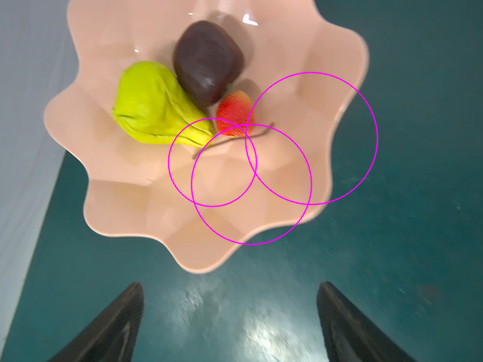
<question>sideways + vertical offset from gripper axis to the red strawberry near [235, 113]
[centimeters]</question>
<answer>right: 0.7 cm, up: 5.5 cm</answer>
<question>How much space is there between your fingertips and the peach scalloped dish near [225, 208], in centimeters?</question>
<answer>10.0 cm</answer>
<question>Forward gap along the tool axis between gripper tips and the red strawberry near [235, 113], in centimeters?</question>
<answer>12.5 cm</answer>
